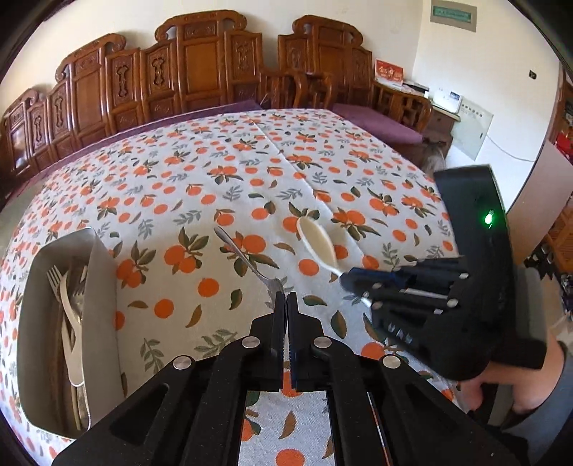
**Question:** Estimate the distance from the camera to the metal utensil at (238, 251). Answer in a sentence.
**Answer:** I'd estimate 22.2 cm.

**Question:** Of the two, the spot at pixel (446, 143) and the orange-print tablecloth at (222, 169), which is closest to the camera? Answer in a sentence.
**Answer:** I'd say the orange-print tablecloth at (222, 169).

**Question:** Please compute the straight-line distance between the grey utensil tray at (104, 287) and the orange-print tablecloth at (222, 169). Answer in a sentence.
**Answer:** The distance is about 25.6 cm.

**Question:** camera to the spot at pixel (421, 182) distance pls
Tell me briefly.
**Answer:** 37.2 cm or so.

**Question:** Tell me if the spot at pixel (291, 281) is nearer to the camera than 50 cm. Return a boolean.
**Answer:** true

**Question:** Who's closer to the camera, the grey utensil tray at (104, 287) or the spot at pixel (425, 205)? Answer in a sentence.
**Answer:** That's the grey utensil tray at (104, 287).

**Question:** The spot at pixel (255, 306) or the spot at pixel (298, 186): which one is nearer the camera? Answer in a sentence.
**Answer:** Pretty sure it's the spot at pixel (255, 306).

